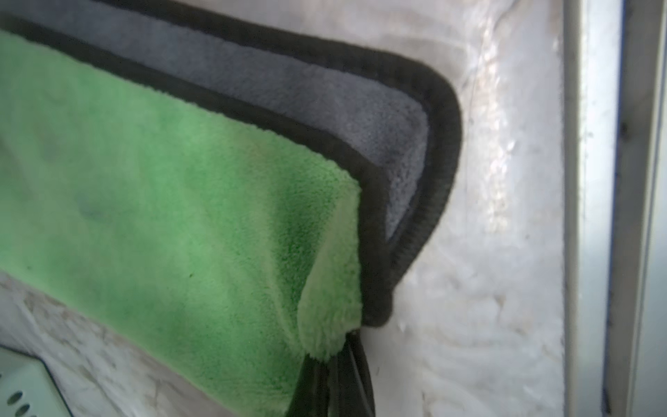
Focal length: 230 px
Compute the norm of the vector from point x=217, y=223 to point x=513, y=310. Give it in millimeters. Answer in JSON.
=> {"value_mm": 132}
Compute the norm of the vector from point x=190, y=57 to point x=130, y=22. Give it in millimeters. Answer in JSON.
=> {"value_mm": 30}
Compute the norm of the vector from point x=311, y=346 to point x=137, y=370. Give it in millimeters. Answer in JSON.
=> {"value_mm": 174}
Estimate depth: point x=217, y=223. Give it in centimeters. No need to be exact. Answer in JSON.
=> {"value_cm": 11}
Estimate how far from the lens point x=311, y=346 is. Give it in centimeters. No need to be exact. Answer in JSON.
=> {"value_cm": 8}
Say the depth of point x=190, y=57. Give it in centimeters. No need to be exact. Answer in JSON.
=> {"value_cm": 9}
